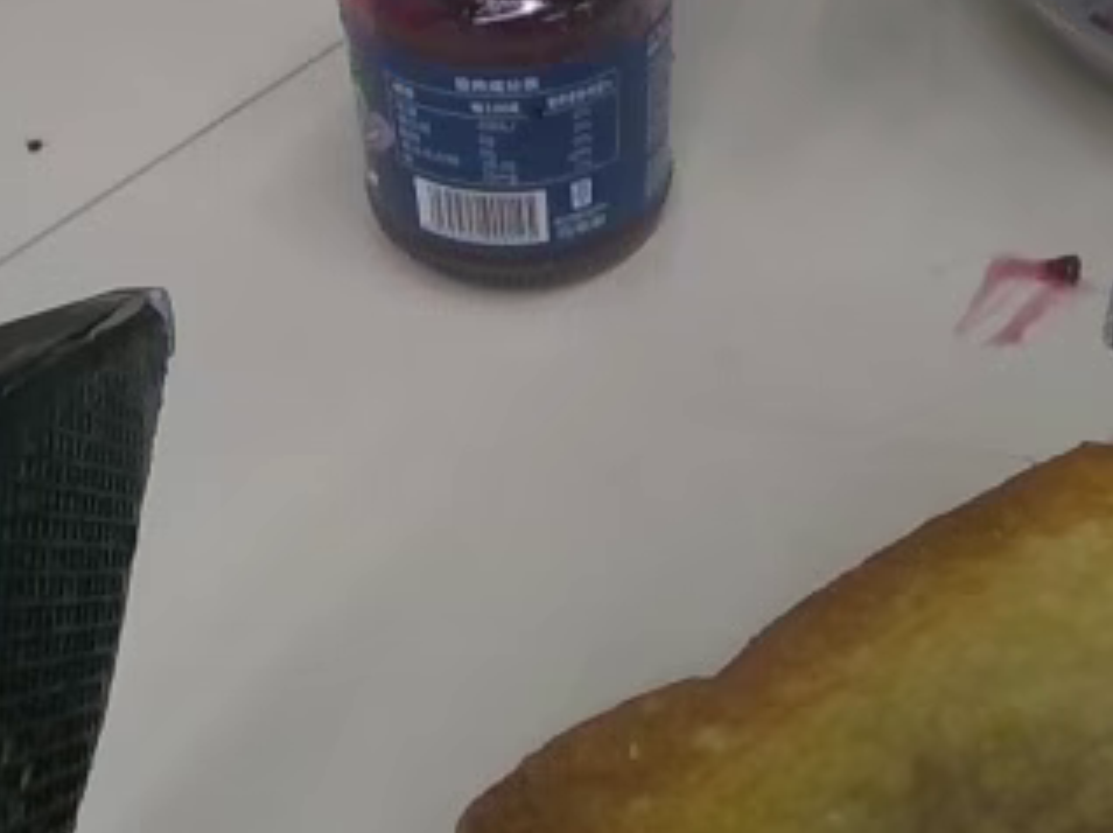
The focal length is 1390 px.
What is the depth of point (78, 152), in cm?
29.0
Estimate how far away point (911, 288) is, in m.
0.248
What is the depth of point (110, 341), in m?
0.089
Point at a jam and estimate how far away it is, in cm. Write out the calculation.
Pixel: (505, 12)
Opposite edges: (344, 28), (670, 28)
Span in the image = 670 - 344 = 326 px
True span ≈ 5.3 cm
Distance = focal length · true span / span in the image = 1390 · 5.3 / 326 = 22.6 cm
